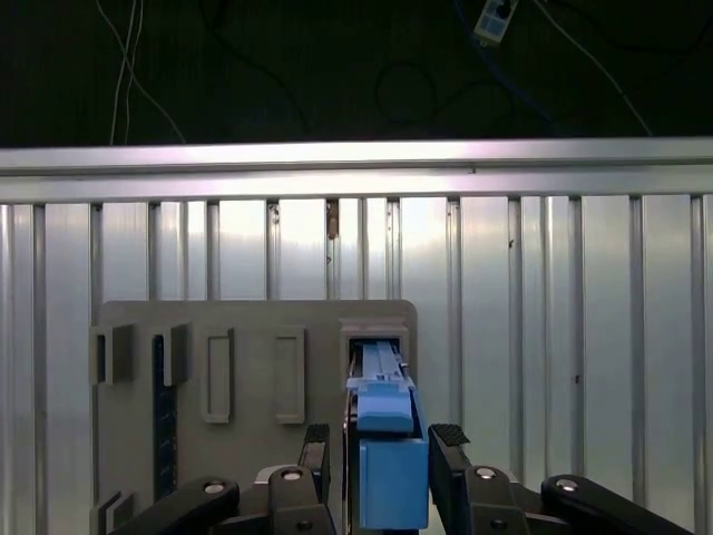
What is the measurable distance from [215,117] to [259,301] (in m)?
1.00

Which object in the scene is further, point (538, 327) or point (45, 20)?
point (45, 20)

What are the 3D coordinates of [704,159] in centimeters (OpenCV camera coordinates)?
(23.2, -7.4, 28.8)

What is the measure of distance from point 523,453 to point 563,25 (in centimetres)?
121.2

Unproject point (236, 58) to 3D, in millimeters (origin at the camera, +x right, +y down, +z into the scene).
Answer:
(-304, -557, 1144)

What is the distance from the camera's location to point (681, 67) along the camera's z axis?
1.13m

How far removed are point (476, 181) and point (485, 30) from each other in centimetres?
104.4

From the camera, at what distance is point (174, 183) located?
0.30 metres

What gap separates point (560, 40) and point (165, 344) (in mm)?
1260

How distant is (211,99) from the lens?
114.5 centimetres

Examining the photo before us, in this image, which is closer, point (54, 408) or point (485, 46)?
point (54, 408)

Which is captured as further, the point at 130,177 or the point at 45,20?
the point at 45,20

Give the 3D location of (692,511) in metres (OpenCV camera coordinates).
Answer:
(0.222, 0.156, 0.287)

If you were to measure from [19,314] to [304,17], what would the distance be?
3.596ft

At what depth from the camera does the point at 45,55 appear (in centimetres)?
115.8

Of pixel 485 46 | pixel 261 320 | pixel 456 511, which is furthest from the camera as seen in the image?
pixel 485 46

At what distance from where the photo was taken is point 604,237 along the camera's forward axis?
29.1 centimetres

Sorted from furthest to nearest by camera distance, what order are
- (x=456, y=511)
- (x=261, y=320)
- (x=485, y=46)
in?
(x=485, y=46)
(x=261, y=320)
(x=456, y=511)

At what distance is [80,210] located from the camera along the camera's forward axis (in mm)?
296

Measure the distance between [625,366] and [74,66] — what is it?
1.40 meters

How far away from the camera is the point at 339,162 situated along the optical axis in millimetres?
293

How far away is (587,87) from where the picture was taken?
113.1cm

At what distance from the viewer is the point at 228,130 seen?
114.5 cm
